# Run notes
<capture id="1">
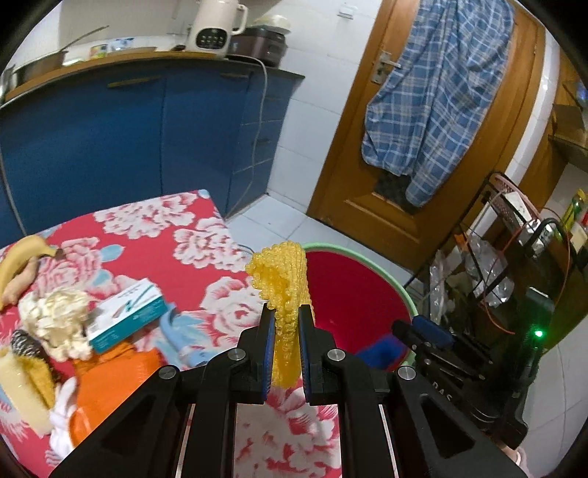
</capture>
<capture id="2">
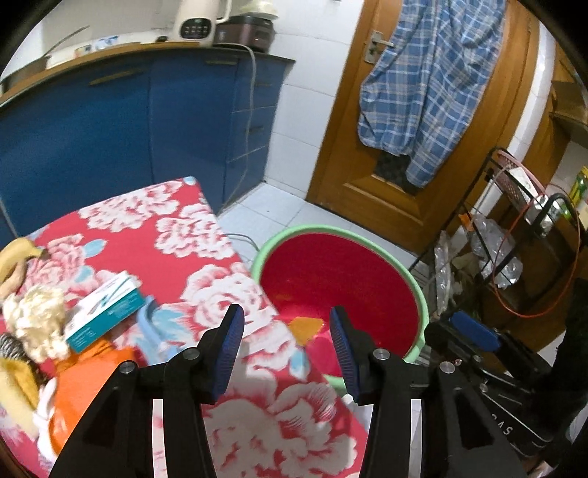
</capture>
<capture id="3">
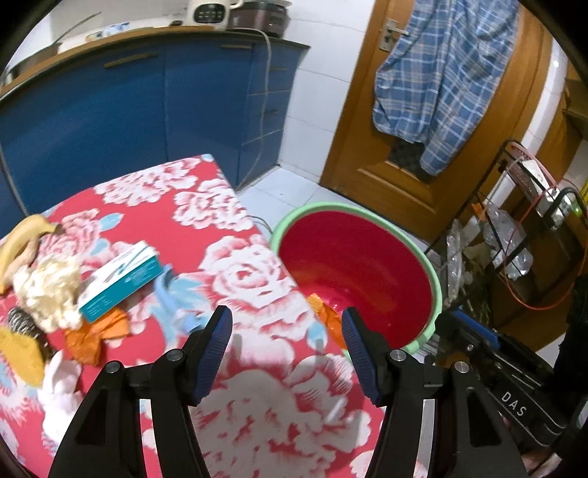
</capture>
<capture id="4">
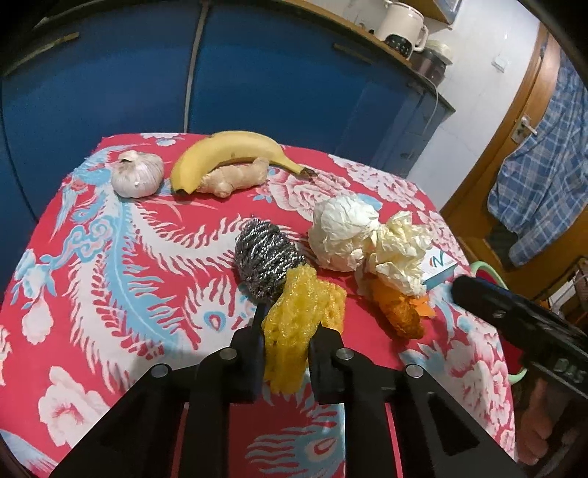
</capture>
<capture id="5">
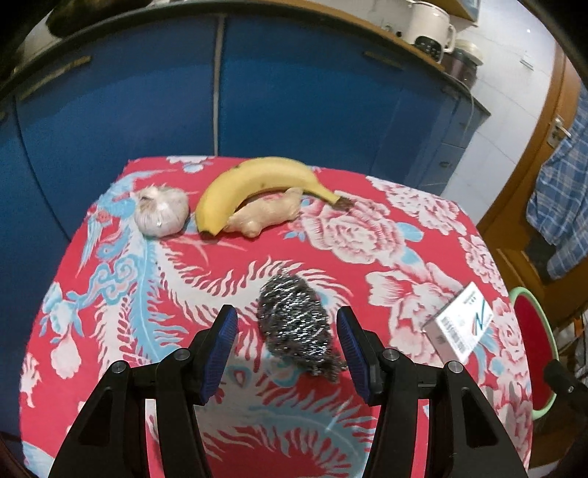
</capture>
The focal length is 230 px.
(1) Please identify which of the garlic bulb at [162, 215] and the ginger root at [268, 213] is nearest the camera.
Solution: the garlic bulb
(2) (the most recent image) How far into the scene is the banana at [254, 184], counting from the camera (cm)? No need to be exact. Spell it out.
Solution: twenty-two centimetres
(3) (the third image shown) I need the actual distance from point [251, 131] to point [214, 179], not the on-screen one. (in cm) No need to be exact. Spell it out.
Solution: seventy-six centimetres
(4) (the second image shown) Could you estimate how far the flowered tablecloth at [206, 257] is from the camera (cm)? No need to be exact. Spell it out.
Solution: twenty-four centimetres
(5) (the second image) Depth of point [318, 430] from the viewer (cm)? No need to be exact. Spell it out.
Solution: fourteen centimetres
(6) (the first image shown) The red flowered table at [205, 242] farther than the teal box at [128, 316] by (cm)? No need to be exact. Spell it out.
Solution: fourteen centimetres
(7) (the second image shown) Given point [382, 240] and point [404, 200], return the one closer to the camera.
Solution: point [404, 200]
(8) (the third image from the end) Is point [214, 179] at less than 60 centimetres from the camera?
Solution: yes
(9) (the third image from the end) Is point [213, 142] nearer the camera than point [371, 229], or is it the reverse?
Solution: point [371, 229]
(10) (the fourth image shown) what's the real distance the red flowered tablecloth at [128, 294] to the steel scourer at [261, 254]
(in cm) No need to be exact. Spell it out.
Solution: ten centimetres
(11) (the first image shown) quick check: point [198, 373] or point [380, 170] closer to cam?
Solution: point [198, 373]
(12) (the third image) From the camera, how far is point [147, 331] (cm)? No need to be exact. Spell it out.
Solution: sixteen centimetres
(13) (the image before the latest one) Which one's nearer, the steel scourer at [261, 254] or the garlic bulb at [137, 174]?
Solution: the steel scourer
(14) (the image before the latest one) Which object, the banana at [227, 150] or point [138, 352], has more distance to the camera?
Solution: the banana at [227, 150]
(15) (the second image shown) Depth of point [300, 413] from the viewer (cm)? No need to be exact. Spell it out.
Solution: fifteen centimetres
